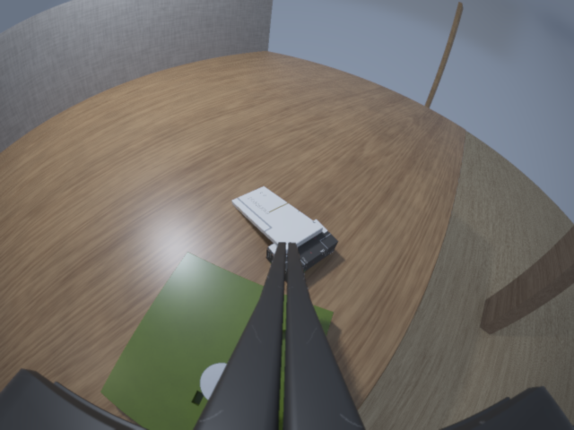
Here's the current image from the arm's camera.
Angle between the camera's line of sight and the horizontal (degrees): 48 deg
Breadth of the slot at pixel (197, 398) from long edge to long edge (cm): 0.6 cm
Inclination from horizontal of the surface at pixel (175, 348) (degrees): 0 deg
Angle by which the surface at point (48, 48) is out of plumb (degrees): 0 deg
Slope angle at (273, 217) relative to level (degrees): 13 deg
